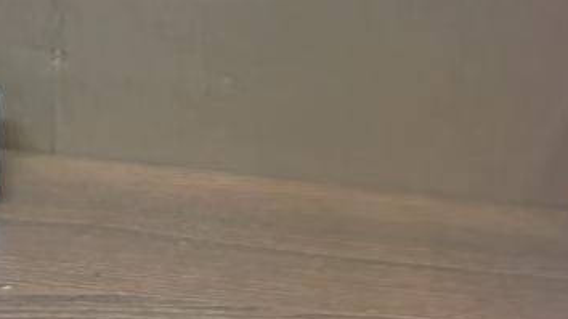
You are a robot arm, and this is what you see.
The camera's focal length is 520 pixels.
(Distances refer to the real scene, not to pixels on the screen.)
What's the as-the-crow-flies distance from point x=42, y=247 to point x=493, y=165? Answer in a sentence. Measured in 3D, the distance from point x=42, y=247 to point x=493, y=165 is 55.3 cm.
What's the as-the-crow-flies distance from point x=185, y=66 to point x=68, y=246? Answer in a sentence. Measured in 3D, the distance from point x=185, y=66 to point x=68, y=246 is 25.9 cm.
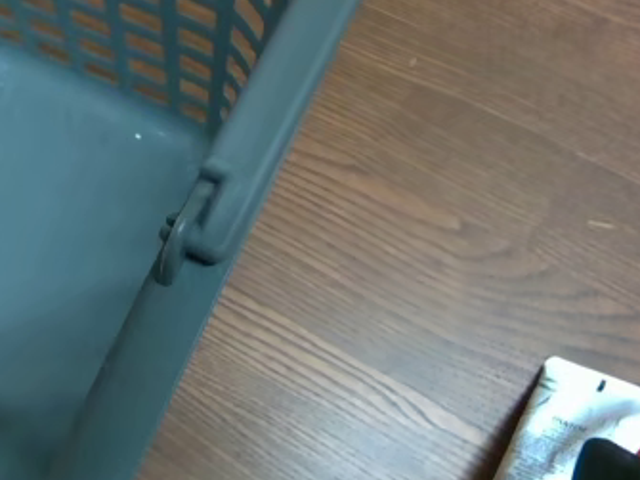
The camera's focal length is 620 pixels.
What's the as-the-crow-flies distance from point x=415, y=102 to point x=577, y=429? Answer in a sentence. Measured in 3D, the distance from point x=415, y=102 to point x=577, y=429 is 24.7 cm.
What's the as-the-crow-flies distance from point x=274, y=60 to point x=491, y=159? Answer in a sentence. Measured in 3D, the distance from point x=274, y=60 to point x=491, y=159 is 34.6 cm.
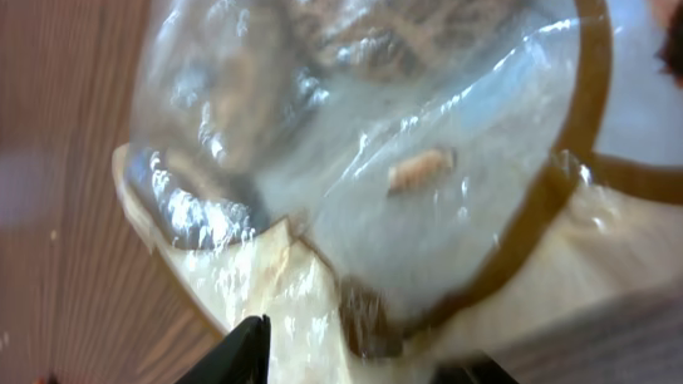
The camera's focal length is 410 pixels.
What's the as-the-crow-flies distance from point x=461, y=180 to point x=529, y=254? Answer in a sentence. Measured in 3D, the distance from point x=461, y=180 to point x=529, y=254 is 2.4 cm.
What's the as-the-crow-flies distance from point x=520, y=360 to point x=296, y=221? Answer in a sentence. Measured in 3D, the distance from point x=520, y=360 to point x=296, y=221 is 8.0 cm.
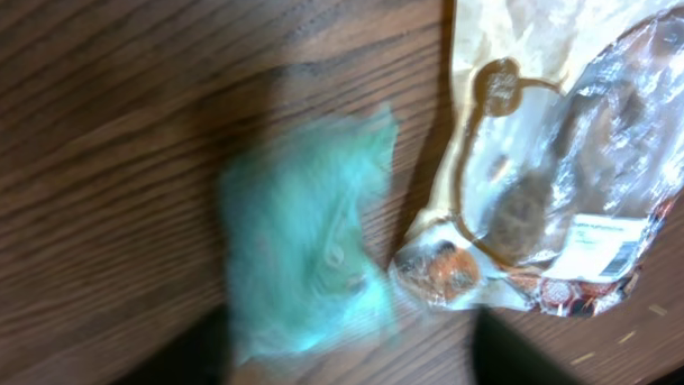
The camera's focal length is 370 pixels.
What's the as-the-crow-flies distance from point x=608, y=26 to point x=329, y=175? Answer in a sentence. Measured in 3D, the distance from point x=608, y=26 to point x=329, y=175 is 14.2 cm.
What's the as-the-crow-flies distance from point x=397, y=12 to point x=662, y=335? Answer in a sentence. Measured in 3D, the distance from point x=397, y=12 to point x=662, y=335 is 31.4 cm.
